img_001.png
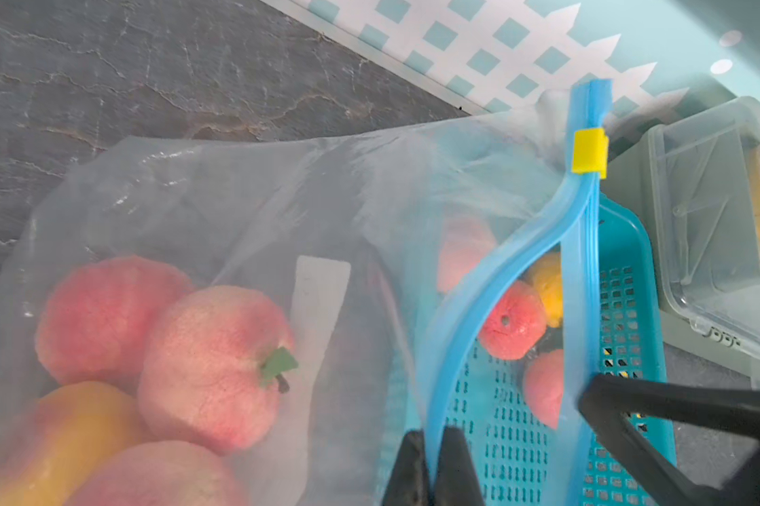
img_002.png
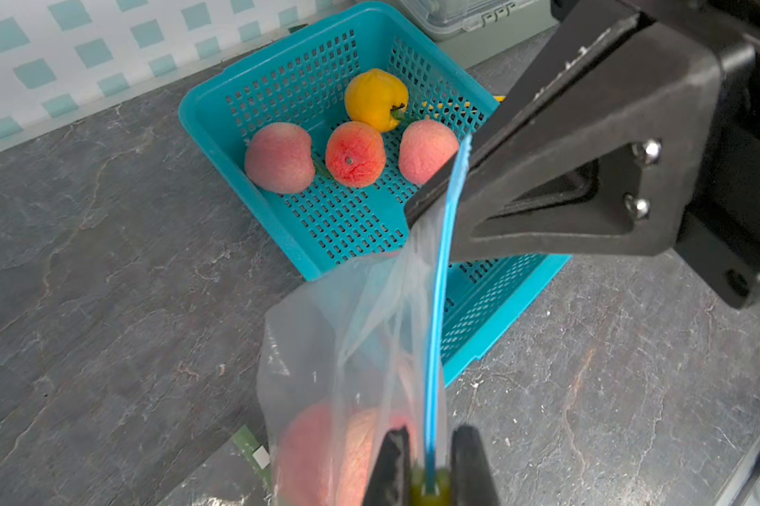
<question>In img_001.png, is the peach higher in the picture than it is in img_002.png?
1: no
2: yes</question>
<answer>1</answer>
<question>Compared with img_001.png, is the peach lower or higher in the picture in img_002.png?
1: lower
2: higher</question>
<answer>2</answer>
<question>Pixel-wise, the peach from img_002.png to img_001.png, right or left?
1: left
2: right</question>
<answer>1</answer>
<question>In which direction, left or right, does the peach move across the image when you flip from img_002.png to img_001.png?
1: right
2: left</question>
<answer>2</answer>
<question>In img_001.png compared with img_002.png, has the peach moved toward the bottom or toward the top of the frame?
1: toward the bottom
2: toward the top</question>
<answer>1</answer>
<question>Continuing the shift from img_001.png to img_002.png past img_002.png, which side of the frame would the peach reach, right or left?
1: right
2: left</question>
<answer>1</answer>
